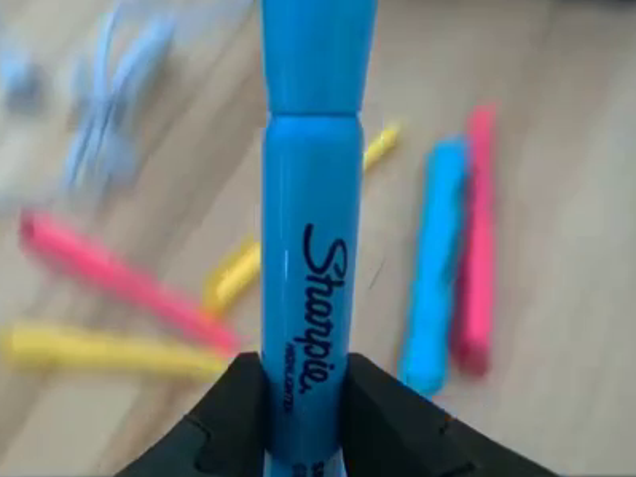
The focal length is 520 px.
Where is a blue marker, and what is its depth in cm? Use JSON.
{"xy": [311, 273], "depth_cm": 8.5}
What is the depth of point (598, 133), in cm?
25.5
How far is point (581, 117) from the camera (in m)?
0.26
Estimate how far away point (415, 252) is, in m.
0.24
